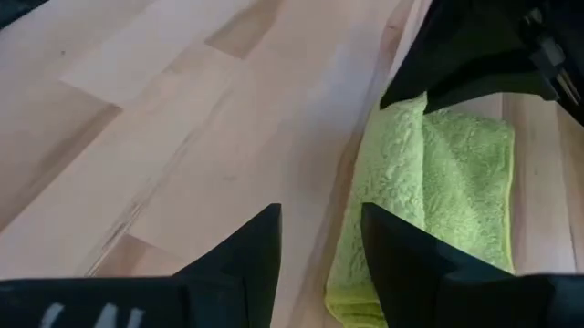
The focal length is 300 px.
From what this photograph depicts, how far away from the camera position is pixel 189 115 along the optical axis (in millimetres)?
167

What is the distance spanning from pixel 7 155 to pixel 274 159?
127mm

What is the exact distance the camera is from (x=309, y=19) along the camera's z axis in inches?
9.05

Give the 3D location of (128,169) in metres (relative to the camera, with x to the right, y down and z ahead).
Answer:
(-0.082, 0.002, 0.145)

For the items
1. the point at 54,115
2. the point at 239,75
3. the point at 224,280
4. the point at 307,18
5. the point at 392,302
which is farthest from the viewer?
the point at 307,18

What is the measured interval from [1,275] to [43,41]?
136 mm

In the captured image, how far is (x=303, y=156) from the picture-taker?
6.57 inches

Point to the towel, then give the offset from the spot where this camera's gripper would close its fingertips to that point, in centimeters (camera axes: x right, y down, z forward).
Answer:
(438, 191), offset (7.2, -0.4, 5.9)

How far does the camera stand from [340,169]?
16.7cm

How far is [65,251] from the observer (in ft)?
0.404

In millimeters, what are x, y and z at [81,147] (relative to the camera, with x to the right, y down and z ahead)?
(-106, -9, 147)

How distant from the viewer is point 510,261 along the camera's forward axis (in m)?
0.155

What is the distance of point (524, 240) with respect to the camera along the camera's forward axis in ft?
0.540

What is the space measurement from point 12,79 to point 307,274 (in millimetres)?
187

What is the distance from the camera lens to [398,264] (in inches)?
2.99

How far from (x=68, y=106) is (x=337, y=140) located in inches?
5.85

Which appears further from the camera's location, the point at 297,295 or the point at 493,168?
the point at 493,168

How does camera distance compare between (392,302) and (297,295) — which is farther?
(297,295)
